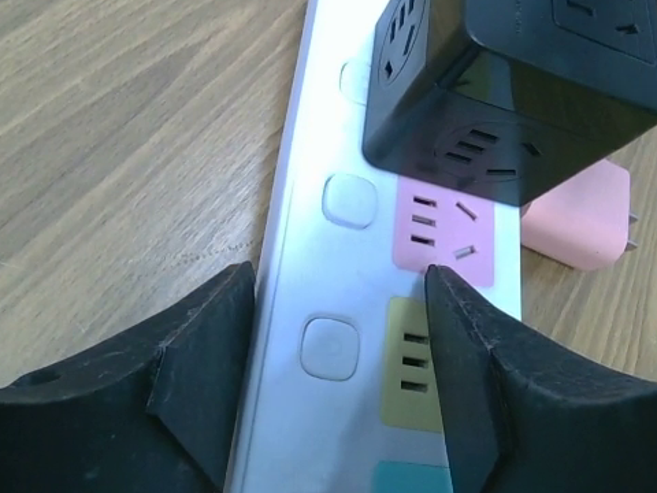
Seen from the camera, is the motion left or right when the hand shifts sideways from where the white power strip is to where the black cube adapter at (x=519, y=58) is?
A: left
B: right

B

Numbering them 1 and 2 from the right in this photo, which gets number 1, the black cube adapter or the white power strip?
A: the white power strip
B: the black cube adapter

B

